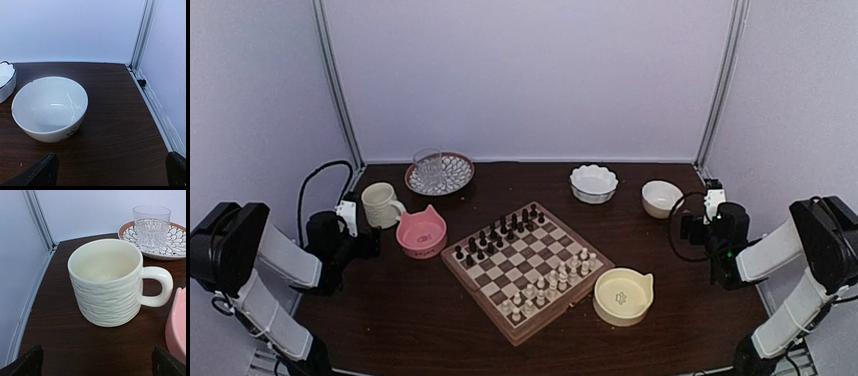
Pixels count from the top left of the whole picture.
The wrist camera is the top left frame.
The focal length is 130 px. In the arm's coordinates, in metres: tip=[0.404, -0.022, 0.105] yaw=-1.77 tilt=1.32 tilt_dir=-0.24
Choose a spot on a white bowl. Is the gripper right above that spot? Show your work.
White bowl: pixel (49, 108)
Going straight down, the gripper lands at: (102, 185)
Gap right in the picture ≈ -0.100 m
Gap up in the picture ≈ 0.112 m
Picture right, in the arm's axes = (cos(yaw), sin(yaw)) = (cos(-1.77), sin(-1.77)) = (-0.198, -0.980)
Picture up, in the arm's axes = (-sin(yaw), cos(yaw)) = (0.980, -0.198)
Move = gap right × picture right + gap up × picture up = -0.100 × (-0.198, -0.980) + 0.112 × (0.980, -0.198) = (0.130, 0.076) m
Goal = tip + move = (0.404, -0.022) + (0.130, 0.076) = (0.534, 0.054) m
Length of the move = √(0.130² + 0.076²) = 0.151 m
Lined up (within 0.02 m)? 0.151 ≥ 0.02, so no
